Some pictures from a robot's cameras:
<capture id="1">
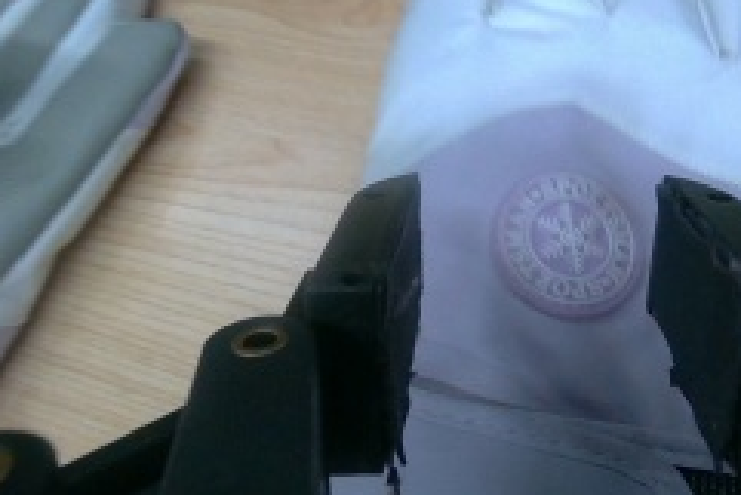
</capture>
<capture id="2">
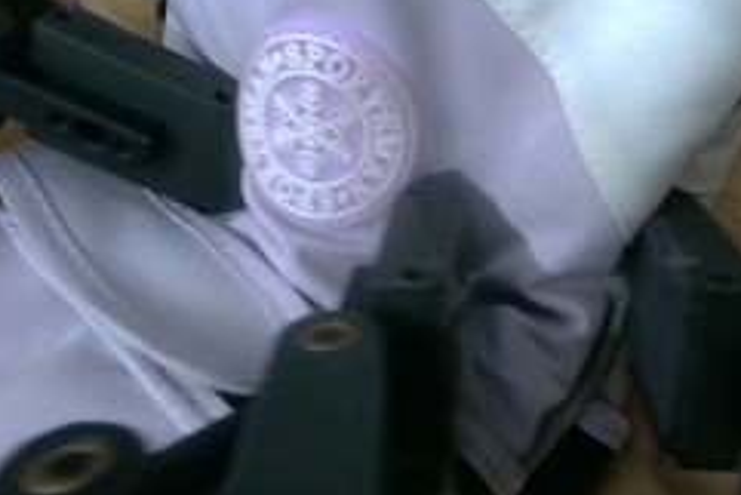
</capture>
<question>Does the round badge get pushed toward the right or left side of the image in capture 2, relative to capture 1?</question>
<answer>left</answer>
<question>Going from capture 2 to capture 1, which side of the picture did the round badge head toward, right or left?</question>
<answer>right</answer>
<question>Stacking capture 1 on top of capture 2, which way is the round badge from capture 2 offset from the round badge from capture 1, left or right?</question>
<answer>left</answer>
